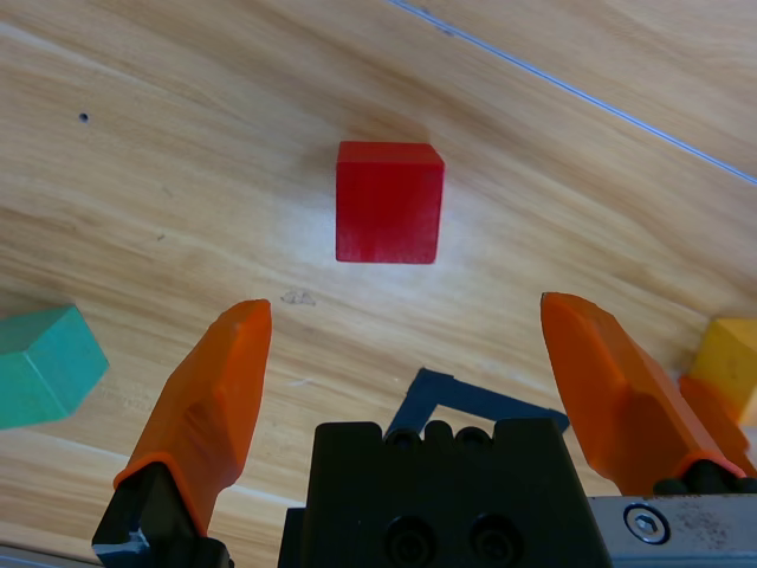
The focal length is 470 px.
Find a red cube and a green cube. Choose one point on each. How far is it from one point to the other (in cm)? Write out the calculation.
Red cube: pixel (389, 201), depth: about 17.2 cm
Green cube: pixel (43, 361), depth: about 20.9 cm
Offset in the image plane: about 16.9 cm
Depth offset = 20.9 - 17.2 = 3.7 cm
Straight-line distance = sqrt(offset in the image plane^2 + depth offset^2) = sqrt(16.9^2 + 3.7^2) = 17.3 cm
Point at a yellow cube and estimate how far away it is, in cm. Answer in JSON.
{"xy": [731, 363], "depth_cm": 23.4}
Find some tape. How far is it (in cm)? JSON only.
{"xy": [433, 397], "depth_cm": 26.8}
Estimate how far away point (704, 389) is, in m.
0.251
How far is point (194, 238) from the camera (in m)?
0.221
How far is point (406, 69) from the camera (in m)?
0.189
